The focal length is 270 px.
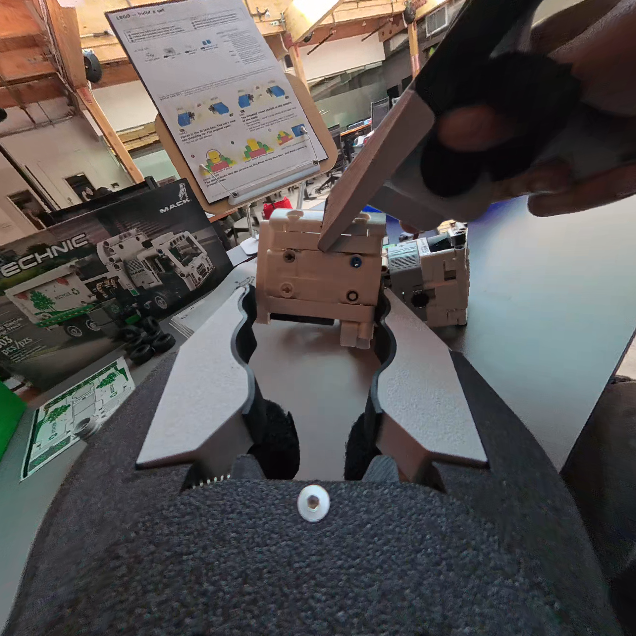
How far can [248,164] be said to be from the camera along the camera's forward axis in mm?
562

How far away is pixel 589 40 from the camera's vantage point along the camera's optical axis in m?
0.086

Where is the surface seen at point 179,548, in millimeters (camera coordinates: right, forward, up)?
(-23, 44, -38)

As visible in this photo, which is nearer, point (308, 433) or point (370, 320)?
point (370, 320)

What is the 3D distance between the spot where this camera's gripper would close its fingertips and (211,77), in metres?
0.676

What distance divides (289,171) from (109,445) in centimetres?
60.7

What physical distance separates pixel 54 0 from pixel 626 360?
5472mm

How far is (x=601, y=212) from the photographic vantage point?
1.049 ft

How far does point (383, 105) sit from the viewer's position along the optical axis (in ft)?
14.700

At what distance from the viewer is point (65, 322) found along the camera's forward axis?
39.5 cm

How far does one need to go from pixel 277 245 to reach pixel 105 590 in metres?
0.118

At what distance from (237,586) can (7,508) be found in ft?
1.167

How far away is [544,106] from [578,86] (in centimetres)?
1.1

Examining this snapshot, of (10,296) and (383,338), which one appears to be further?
(10,296)

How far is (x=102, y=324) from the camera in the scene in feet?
1.396

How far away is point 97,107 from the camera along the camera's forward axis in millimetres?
4471

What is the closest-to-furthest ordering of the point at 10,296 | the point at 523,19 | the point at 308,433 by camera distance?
1. the point at 523,19
2. the point at 308,433
3. the point at 10,296

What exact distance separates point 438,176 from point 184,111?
0.645 m

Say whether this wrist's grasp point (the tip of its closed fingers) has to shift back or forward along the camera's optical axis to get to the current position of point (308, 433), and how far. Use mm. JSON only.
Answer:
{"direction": "forward", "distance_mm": 52}

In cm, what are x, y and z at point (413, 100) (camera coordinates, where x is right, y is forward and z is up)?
(3.4, 9.5, 7.8)

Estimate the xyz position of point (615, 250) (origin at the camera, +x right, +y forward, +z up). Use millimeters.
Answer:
(290, 261, 65)

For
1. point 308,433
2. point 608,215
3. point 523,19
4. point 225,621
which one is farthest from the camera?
point 608,215

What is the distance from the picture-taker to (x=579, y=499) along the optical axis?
253 millimetres

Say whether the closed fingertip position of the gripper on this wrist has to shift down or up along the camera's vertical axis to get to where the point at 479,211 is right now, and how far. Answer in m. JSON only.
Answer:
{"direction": "up", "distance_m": 0.033}

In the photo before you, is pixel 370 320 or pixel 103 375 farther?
pixel 103 375

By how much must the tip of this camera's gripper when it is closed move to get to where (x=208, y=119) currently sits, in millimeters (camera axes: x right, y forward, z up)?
(-227, 399, 397)

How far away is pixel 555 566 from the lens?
4.5 centimetres
